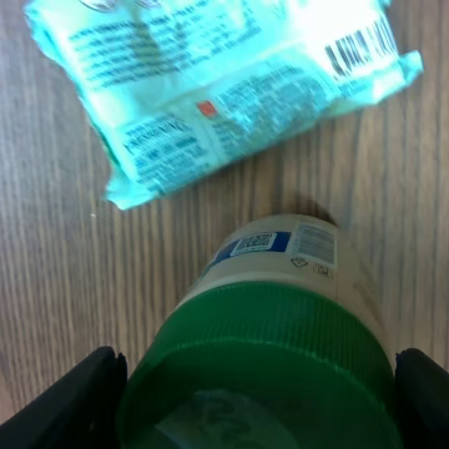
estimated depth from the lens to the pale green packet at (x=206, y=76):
13.4 cm
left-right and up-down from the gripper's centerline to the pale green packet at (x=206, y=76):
left 2.2 cm, up 5.9 cm
